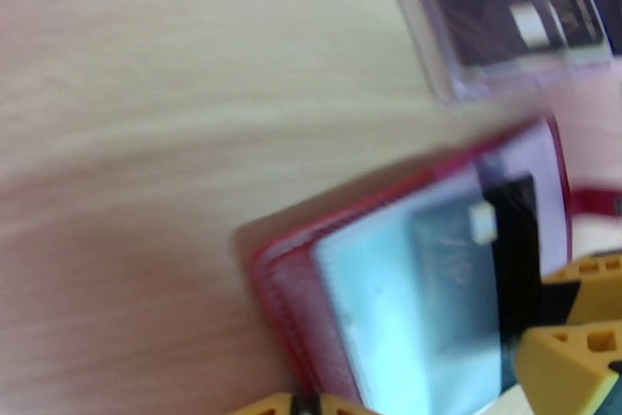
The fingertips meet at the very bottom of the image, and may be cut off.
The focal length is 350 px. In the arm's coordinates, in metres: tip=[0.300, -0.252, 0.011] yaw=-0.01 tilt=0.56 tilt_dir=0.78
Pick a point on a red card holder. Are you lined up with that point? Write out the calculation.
Red card holder: at (287, 278)
Spot straight below the gripper: (302, 397)
Offset right in the picture ≈ -0.006 m
Offset up in the picture ≈ 0.038 m
Picture right, in the arm's axes = (cos(yaw), sin(yaw)) = (cos(-0.01), sin(-0.01)) = (1.000, -0.010)
Picture up, in the arm's axes = (-sin(yaw), cos(yaw)) = (0.010, 1.000)
Move = offset right · picture right + offset up · picture up = -0.006 · (1.000, -0.010) + 0.038 · (0.010, 1.000) = (-0.006, 0.038) m
Goal = tip + move = (0.300, -0.252) + (-0.006, 0.038) = (0.294, -0.214) m
Length of the move = √((-0.006)² + 0.038²) = 0.038 m
Lined up (within 0.02 m)? 0.038 ≥ 0.02, so no
